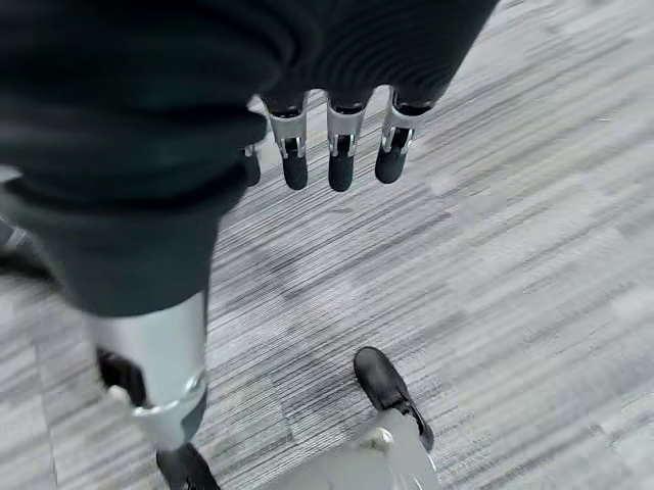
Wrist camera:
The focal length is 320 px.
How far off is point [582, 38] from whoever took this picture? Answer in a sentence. The camera sees point [582, 38] at a depth of 70.0cm.
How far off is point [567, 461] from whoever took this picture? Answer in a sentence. The camera sees point [567, 461] at a depth of 48.8cm.
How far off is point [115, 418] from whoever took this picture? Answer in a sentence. The camera sees point [115, 418] at a depth of 59.5cm.
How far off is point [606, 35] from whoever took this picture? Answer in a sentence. The camera sees point [606, 35] at a depth of 69.3cm.
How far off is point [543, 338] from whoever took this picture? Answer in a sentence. The camera sees point [543, 338] at a depth of 54.6cm.
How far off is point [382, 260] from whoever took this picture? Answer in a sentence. The camera sees point [382, 260] at a depth of 62.1cm.
